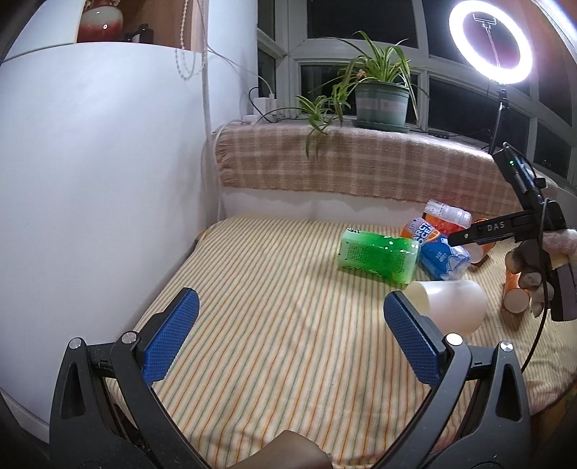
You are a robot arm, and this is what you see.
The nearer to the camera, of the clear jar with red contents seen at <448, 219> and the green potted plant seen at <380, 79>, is the clear jar with red contents.
